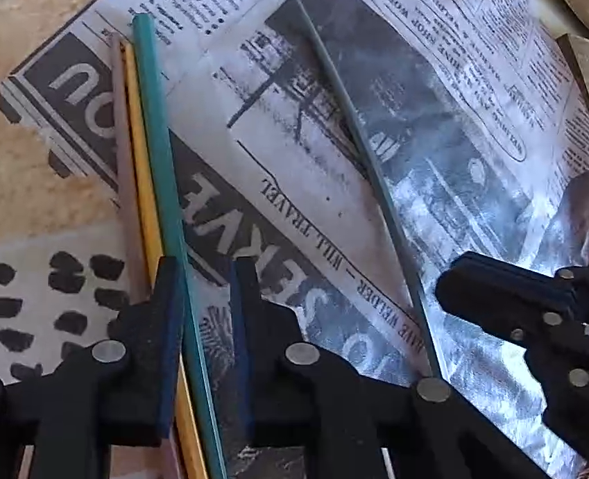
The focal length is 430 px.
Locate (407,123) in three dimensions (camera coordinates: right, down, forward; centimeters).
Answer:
(5.0, -4.8, 17.6)

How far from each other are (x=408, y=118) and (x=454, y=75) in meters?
0.046

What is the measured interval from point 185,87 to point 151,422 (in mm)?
111

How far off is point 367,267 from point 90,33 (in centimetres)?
13.4

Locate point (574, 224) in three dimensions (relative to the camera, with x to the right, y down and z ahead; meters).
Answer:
(0.184, 0.000, 0.236)

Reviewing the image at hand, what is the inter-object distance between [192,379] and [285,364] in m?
0.060

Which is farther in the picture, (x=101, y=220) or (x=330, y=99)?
(x=330, y=99)

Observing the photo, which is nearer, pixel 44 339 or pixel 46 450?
pixel 46 450

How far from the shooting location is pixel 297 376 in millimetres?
80

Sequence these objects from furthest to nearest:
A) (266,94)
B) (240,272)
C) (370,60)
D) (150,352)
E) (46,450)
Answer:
1. (370,60)
2. (266,94)
3. (240,272)
4. (150,352)
5. (46,450)

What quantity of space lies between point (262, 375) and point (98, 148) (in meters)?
0.091

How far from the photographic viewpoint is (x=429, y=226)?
7.03 inches

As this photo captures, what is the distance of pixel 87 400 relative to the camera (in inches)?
2.62

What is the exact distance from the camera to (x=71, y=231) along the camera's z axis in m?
0.120

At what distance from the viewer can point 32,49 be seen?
116 mm

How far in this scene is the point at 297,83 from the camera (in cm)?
15.5

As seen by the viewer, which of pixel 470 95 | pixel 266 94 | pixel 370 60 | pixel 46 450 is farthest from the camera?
pixel 470 95

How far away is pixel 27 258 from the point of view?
0.373 ft

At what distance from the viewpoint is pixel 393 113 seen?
173 mm

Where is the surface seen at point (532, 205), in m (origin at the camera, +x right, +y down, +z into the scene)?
(0.135, -0.013, 0.214)

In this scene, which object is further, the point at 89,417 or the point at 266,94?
the point at 266,94

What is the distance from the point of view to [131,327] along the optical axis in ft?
0.298

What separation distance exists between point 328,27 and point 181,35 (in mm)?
64
